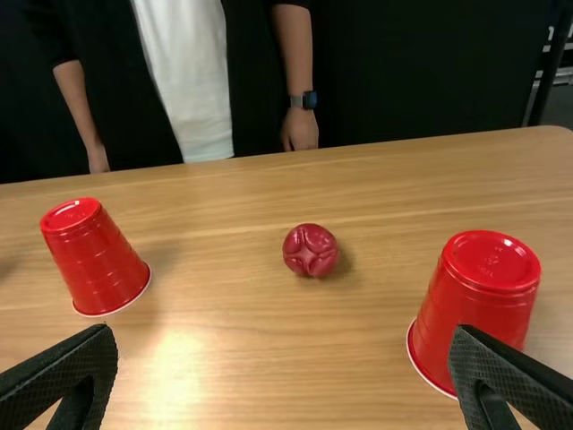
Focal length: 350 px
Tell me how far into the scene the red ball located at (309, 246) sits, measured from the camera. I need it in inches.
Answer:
roughly 15.0 in
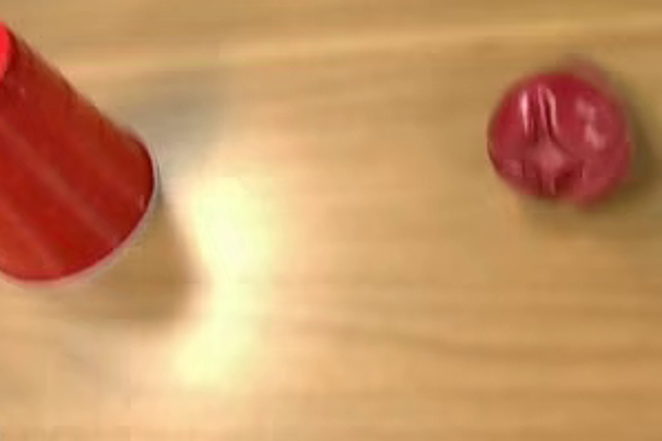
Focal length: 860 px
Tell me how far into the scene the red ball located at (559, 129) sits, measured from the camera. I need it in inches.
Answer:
roughly 14.3 in
